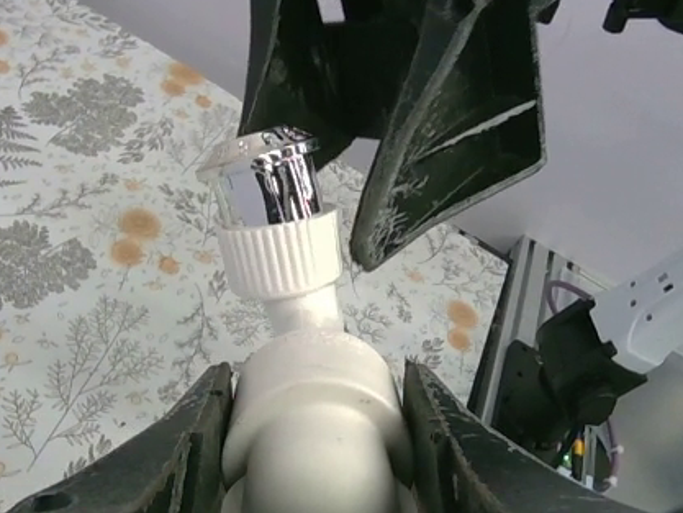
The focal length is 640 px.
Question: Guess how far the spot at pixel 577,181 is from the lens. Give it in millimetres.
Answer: I'd say 811mm.

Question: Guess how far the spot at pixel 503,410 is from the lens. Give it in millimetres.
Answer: I'd say 627mm.

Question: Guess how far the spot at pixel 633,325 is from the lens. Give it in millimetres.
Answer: I'd say 510mm.

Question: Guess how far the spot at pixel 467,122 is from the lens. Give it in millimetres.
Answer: I'd say 213mm.

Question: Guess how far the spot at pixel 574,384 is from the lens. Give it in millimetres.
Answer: I'd say 545mm.

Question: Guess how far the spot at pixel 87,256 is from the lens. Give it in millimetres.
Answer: I'd say 565mm.

